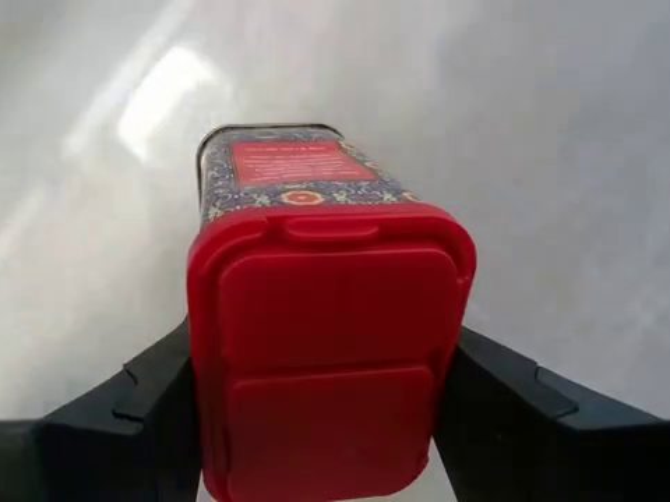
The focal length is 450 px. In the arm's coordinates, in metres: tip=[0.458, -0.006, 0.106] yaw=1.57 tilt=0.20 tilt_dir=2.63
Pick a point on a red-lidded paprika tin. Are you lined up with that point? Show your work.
Red-lidded paprika tin: pixel (330, 335)
Going straight down, the gripper lands at: (312, 334)
Gap right in the picture ≈ -0.003 m
Gap up in the picture ≈ 0.013 m
Picture right, in the arm's axes = (cos(yaw), sin(yaw)) = (cos(1.57), sin(1.57)) = (0.001, 1.000)
Picture up, in the arm's axes = (-sin(yaw), cos(yaw)) = (-1.000, 0.001)
Move = gap right · picture right + gap up · picture up = -0.003 · (0.001, 1.000) + 0.013 · (-1.000, 0.001) = (-0.013, -0.003) m
Goal = tip + move = (0.458, -0.006) + (-0.013, -0.003) = (0.445, -0.009) m
Distance to move = √((-0.013)² + (-0.003)²) = 0.013 m
Lined up (within 0.02 m)? 0.013 < 0.02, so yes
